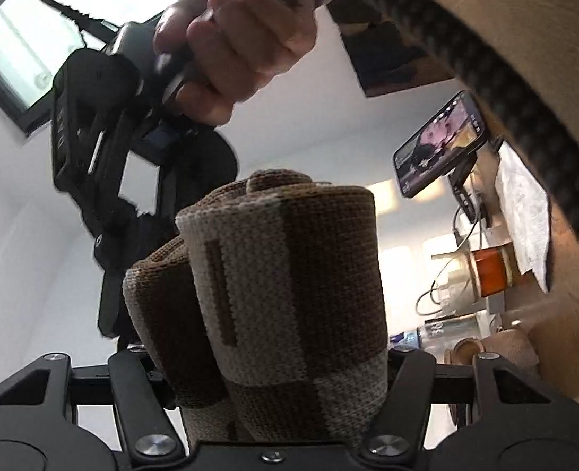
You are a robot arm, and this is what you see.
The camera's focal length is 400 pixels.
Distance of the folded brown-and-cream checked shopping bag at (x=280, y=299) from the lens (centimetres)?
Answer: 7.3 centimetres.
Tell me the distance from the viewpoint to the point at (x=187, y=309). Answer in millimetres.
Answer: 86 millimetres.
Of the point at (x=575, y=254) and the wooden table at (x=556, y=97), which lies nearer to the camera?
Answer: The wooden table at (x=556, y=97).
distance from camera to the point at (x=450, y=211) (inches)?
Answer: 37.1 inches.
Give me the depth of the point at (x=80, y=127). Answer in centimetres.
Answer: 17.3 centimetres.
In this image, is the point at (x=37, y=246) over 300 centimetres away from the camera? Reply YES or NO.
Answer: NO.
